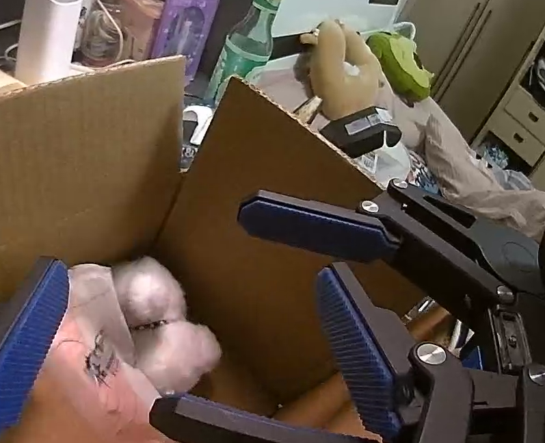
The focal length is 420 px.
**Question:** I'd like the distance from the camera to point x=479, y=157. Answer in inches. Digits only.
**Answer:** 63.7

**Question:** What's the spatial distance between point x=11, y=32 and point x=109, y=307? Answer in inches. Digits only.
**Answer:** 14.3

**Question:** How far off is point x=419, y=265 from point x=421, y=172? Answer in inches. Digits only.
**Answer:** 49.6

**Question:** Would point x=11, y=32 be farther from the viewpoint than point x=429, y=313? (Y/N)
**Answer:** Y

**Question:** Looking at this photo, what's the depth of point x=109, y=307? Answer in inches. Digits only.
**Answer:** 7.7

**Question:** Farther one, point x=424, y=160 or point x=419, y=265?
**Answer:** point x=424, y=160

